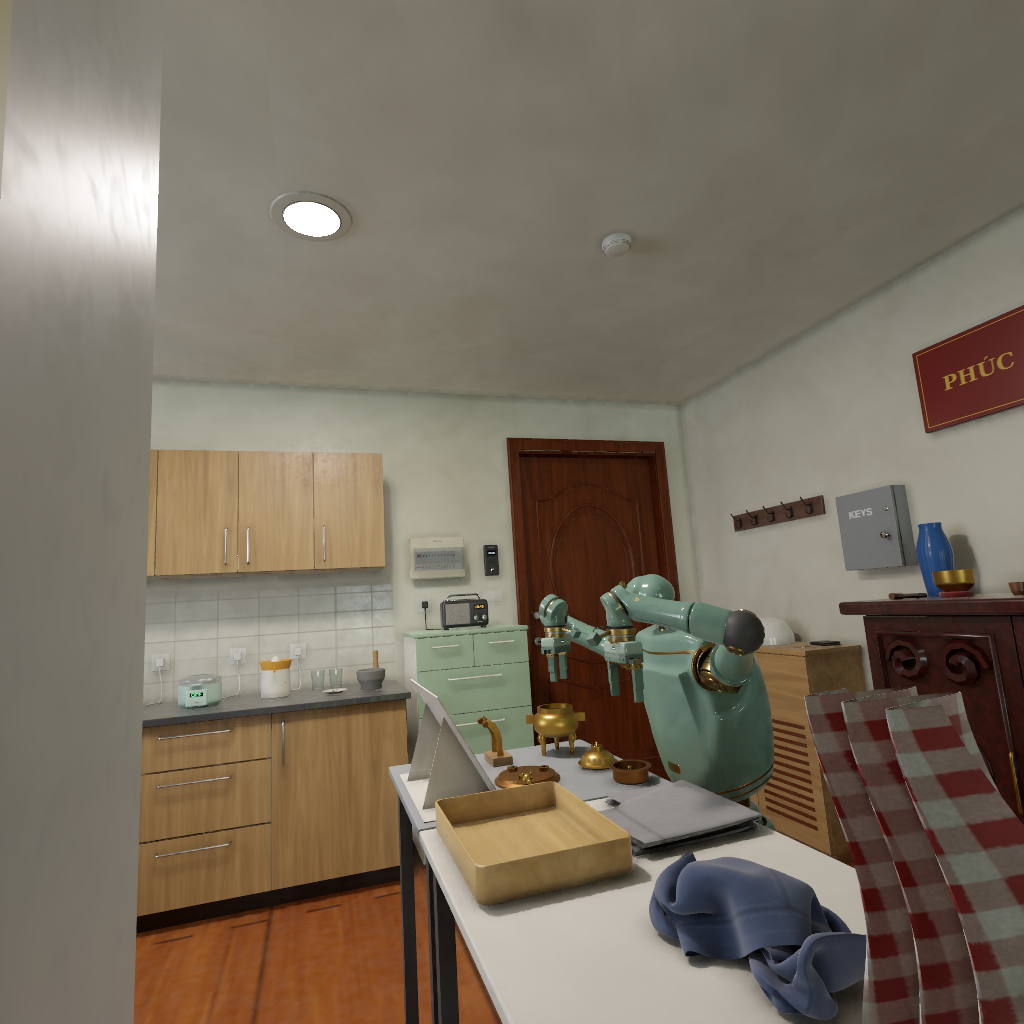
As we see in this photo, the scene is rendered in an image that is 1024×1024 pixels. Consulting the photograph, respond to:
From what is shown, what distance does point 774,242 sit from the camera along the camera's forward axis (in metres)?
2.35

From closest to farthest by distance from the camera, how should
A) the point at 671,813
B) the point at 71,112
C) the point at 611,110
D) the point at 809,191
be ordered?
the point at 71,112, the point at 671,813, the point at 611,110, the point at 809,191

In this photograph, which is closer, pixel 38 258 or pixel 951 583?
pixel 38 258

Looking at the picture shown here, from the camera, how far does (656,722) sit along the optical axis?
179.6cm

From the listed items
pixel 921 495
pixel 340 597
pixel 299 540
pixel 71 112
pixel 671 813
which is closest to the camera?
pixel 71 112

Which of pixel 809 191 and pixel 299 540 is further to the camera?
pixel 299 540

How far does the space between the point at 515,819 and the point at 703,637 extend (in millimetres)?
565

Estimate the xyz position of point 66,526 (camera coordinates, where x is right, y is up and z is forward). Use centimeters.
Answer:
(-18.6, -0.6, 24.9)

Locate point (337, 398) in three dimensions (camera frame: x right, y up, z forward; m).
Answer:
(-1.039, 0.676, 3.561)

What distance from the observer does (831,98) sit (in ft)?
5.47

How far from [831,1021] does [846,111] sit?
6.892 feet

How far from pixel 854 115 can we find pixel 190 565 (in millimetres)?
3131

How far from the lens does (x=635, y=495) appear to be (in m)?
4.17

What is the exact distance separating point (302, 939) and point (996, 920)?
8.827ft

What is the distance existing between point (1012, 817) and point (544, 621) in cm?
168.8

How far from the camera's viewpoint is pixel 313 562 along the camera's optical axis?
306.5 centimetres

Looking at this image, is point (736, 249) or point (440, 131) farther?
point (736, 249)

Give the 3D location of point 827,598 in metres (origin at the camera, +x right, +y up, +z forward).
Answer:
(1.626, -0.446, 3.083)

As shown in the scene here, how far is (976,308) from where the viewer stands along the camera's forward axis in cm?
237.3

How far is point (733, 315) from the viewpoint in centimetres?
295.1

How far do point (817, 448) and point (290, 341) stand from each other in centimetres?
274.0

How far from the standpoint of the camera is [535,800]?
134.8 cm

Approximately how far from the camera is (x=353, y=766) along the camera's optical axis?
2746 millimetres
